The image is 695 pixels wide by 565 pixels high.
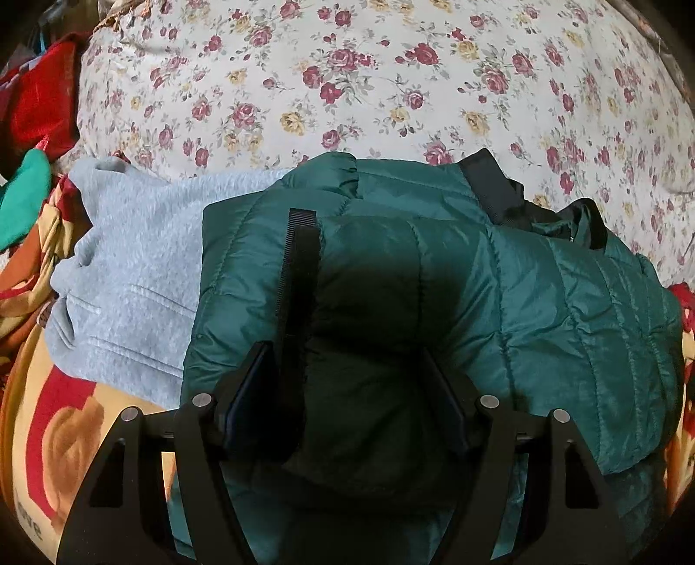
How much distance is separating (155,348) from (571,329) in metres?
0.241

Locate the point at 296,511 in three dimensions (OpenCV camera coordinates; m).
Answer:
(-0.019, 0.093, 0.080)

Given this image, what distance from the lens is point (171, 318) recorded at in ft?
0.494

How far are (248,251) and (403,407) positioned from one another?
0.341 feet

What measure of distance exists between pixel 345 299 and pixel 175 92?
1.117 feet

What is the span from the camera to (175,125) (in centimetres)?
22.7

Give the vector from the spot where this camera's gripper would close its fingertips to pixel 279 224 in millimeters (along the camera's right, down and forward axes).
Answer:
(-33, -66, 4)

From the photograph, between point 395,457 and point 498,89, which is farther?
point 498,89

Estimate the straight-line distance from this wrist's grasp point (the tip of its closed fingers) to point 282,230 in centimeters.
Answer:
7.0

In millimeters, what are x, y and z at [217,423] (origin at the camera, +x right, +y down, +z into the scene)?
(-36, 40, 64)

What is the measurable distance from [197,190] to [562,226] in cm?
31.9

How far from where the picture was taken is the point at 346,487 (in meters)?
0.083

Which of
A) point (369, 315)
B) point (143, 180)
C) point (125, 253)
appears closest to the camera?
point (369, 315)

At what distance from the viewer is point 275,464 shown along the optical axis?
8.7 centimetres

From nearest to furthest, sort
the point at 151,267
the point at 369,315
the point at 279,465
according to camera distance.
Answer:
1. the point at 279,465
2. the point at 369,315
3. the point at 151,267

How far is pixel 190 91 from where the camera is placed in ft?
0.719

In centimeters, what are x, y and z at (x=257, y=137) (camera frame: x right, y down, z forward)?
(-8.4, -14.4, 22.4)

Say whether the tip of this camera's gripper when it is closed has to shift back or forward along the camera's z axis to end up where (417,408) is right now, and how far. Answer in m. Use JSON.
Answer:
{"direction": "back", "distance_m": 0.028}

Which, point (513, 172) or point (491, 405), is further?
point (513, 172)

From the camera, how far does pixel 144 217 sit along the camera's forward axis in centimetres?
18.7

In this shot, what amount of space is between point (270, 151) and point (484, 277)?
215 millimetres

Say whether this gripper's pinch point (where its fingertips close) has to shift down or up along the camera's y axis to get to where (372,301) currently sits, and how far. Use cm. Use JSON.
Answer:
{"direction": "up", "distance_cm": 2.8}

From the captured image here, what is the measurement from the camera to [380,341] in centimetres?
11.5

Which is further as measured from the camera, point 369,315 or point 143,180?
point 143,180

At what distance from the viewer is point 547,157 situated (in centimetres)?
19.2

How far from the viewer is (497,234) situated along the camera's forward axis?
0.123 m

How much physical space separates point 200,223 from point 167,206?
0.045 metres
